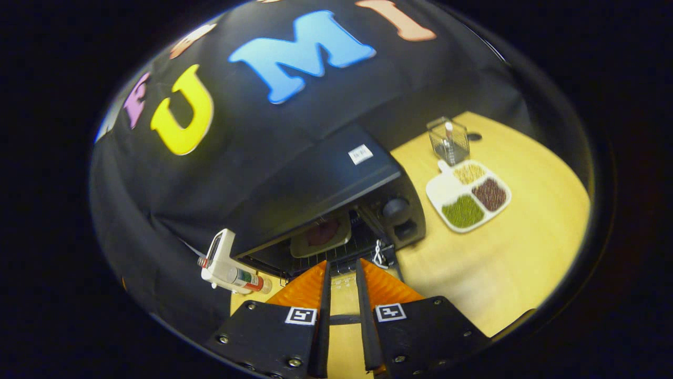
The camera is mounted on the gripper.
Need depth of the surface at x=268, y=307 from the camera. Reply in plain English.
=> Along the camera's viewing axis, the surface at x=268, y=307 is 6.3 cm out.
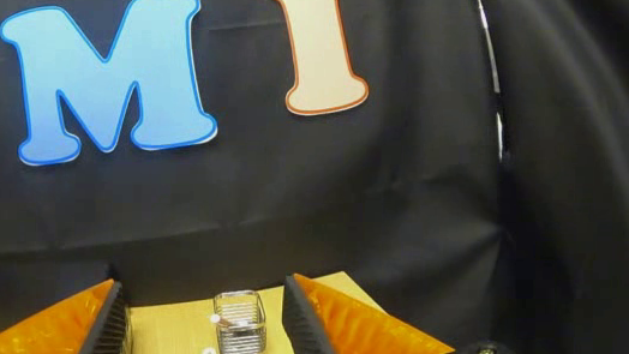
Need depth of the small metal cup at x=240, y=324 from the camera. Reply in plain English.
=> Along the camera's viewing axis, the small metal cup at x=240, y=324 is 55.6 cm out.
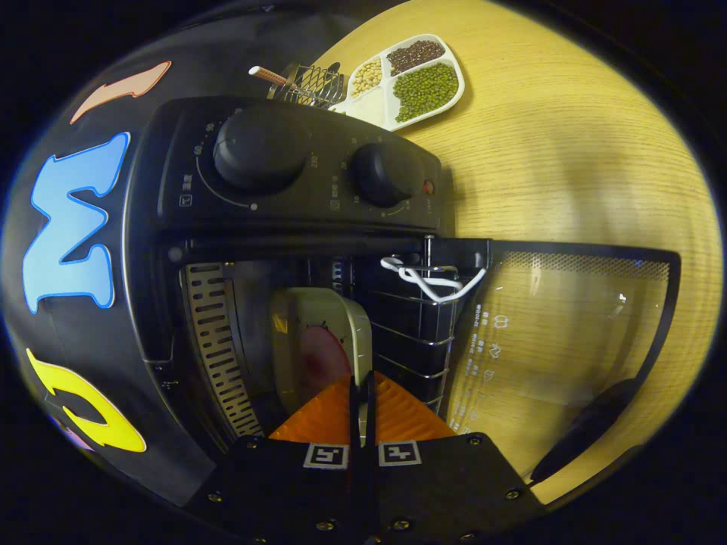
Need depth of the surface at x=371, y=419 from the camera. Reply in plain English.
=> Along the camera's viewing axis, the surface at x=371, y=419 is 8.7 cm out.
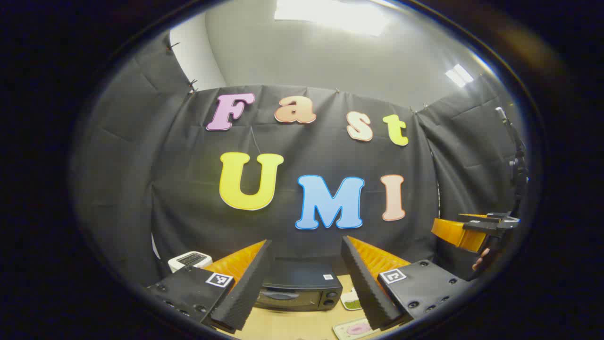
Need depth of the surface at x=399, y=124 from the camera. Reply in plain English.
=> Along the camera's viewing axis, the surface at x=399, y=124 is 93.6 cm out.
